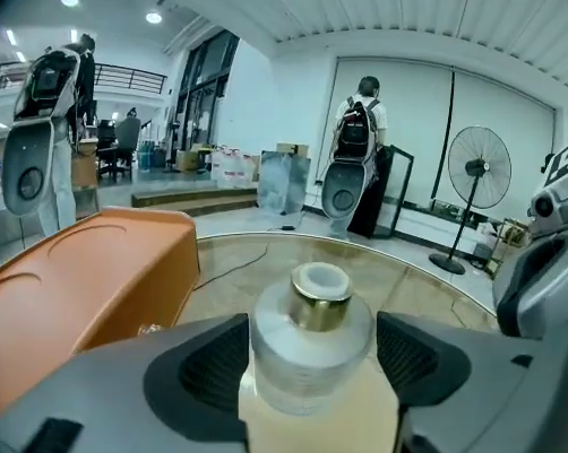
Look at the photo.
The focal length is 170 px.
Input: From where this photo was taken, how far away is point x=472, y=228? Measure in metres. Digits only.
Output: 1.36
Input: What's the distance from my viewpoint to point x=441, y=224? Measure in metres. Digits only.
Output: 1.58
Input: I'd like the distance from the camera to point x=174, y=235. Measure in metres. Digits only.
Output: 0.16
Input: Based on this photo, what's the distance between point x=174, y=235 and point x=441, y=224? Measure in metres. Digits only.
Output: 2.49
